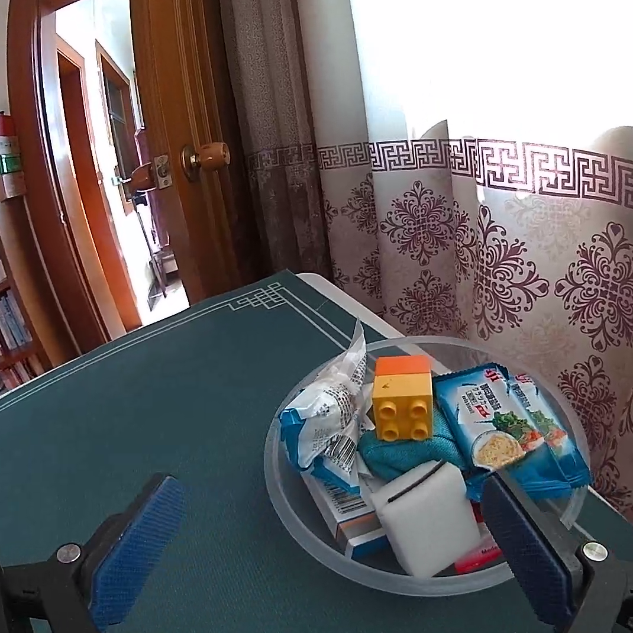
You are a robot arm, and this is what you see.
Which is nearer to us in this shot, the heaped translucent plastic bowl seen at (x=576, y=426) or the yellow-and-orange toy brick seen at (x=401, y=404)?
the yellow-and-orange toy brick

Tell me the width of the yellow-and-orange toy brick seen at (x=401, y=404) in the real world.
1.2 inches

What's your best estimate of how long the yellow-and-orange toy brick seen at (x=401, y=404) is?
1.9 inches

